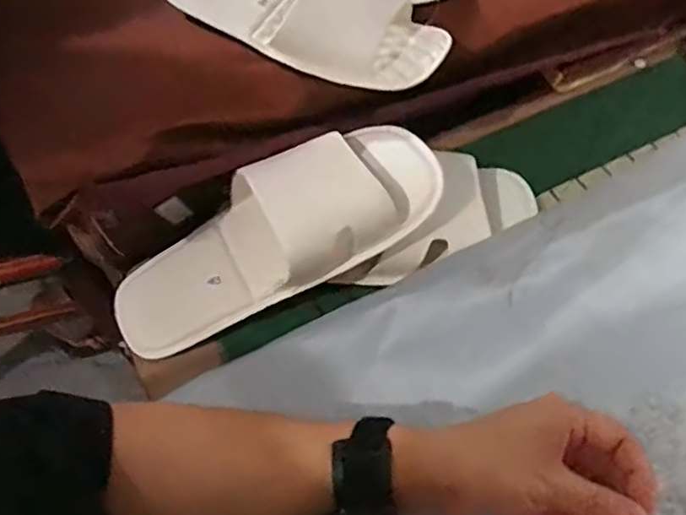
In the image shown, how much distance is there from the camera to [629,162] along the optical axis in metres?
0.591

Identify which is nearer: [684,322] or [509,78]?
[684,322]

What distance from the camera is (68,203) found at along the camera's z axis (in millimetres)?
436

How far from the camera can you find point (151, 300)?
20.04 inches

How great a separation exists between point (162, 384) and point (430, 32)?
0.358 metres

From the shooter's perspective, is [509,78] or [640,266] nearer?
[640,266]

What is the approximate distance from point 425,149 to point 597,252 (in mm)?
172

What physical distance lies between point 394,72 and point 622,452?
1.029 feet

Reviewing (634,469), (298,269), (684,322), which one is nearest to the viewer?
(634,469)

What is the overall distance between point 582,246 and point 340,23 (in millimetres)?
269

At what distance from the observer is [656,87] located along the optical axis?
689 mm

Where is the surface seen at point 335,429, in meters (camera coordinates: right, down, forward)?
(-0.005, 0.109, 0.408)

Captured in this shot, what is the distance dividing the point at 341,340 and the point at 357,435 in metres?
0.111

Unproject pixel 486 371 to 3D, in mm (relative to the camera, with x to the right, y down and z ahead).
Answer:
(111, 88, 502)

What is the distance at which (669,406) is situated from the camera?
0.475m

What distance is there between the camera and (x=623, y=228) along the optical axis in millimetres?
555

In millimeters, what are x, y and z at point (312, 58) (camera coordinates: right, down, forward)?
(-24, -157, 510)

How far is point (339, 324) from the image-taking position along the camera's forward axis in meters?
0.498

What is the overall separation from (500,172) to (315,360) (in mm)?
241

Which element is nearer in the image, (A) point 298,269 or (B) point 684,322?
(A) point 298,269

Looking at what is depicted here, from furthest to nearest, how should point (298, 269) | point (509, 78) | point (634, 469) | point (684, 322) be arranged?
point (509, 78) → point (684, 322) → point (298, 269) → point (634, 469)

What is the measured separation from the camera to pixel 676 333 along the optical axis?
0.515 meters

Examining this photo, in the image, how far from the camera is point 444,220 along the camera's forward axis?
0.512 meters
